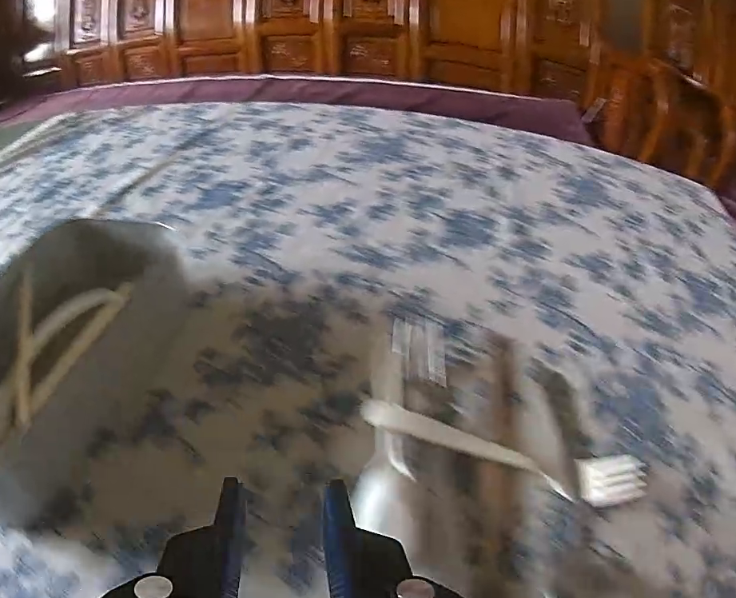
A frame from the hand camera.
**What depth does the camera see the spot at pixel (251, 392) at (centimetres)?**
27.2

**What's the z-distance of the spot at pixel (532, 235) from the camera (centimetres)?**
41.6

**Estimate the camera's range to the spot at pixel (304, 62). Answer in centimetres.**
123.6

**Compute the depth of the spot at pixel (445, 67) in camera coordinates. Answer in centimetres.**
116.4

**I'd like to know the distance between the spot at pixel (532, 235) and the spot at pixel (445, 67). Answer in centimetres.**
92.4

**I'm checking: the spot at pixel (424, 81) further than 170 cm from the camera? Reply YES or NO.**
NO.

